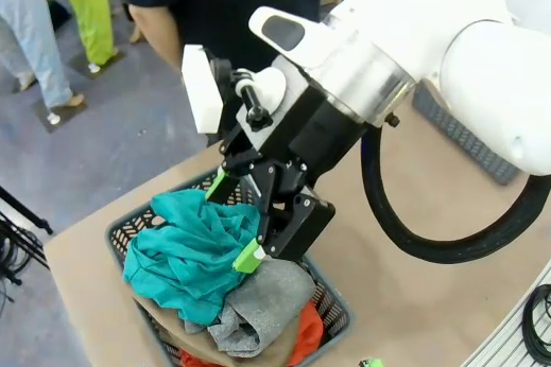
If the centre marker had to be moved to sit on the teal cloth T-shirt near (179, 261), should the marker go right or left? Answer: left
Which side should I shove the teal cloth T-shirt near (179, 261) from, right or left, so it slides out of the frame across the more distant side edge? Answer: left
